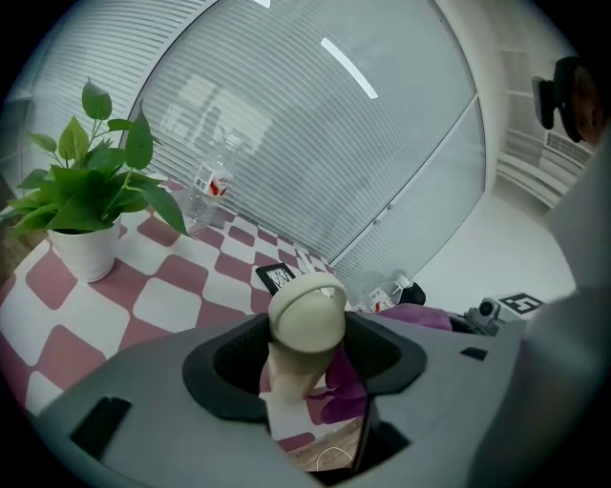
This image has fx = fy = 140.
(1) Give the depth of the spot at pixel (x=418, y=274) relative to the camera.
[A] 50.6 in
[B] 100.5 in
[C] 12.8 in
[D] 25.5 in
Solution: A
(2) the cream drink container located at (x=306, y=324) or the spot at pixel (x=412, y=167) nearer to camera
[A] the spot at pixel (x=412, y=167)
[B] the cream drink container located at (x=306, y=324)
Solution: B
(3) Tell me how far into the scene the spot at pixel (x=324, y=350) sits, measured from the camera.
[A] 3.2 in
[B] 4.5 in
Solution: A
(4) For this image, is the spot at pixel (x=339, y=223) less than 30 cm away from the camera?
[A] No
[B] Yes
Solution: A
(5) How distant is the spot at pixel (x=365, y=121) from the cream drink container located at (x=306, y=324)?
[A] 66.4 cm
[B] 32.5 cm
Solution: A
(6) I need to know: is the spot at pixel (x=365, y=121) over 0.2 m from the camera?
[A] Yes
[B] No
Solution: A
